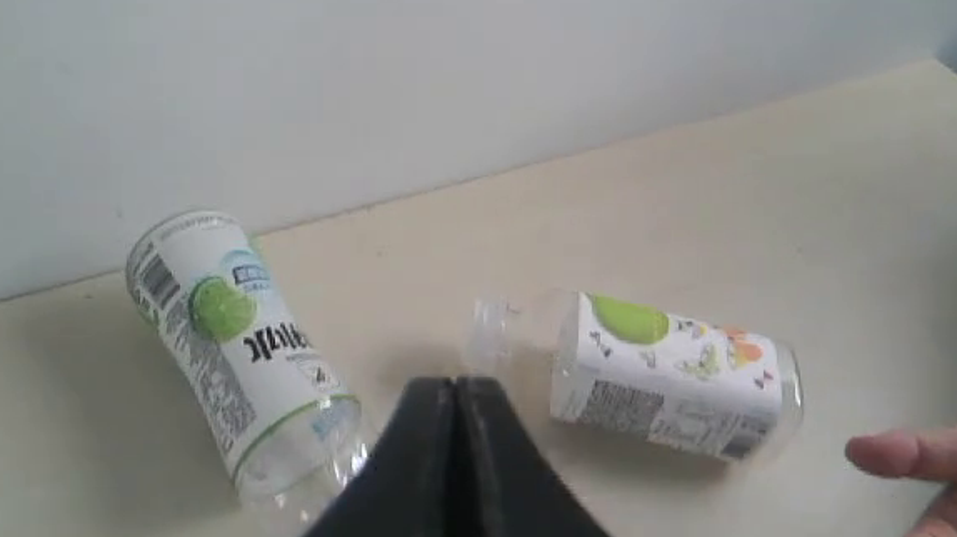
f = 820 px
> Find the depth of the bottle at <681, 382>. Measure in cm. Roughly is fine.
43 cm
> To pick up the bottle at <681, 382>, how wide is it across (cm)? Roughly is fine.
7 cm
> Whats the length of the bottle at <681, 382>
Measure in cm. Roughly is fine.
18 cm
